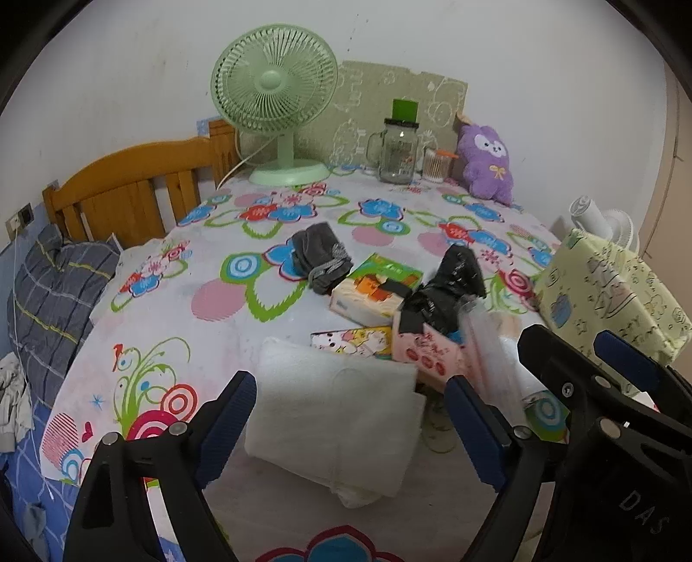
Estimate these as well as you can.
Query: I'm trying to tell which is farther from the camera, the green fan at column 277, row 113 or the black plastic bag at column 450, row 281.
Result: green fan
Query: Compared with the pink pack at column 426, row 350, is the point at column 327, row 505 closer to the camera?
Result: Yes.
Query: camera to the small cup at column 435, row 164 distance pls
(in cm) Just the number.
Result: 54.0
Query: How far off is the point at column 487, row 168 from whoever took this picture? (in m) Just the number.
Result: 0.487
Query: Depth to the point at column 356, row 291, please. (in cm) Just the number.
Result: 20.8
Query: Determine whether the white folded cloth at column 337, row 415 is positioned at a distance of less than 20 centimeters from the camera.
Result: Yes.
